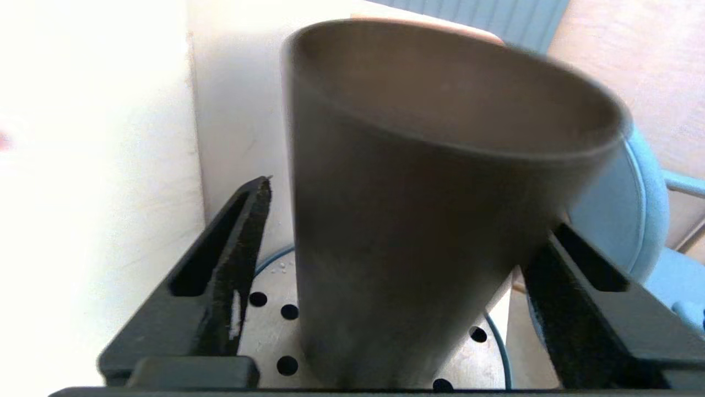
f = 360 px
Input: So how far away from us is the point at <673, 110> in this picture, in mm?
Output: 937mm
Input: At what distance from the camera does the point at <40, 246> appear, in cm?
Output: 12cm
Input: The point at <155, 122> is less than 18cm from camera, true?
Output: yes
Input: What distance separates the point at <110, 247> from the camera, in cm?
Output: 12cm
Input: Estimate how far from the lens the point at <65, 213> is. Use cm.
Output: 11cm
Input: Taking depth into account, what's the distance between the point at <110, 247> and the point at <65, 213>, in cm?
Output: 2cm
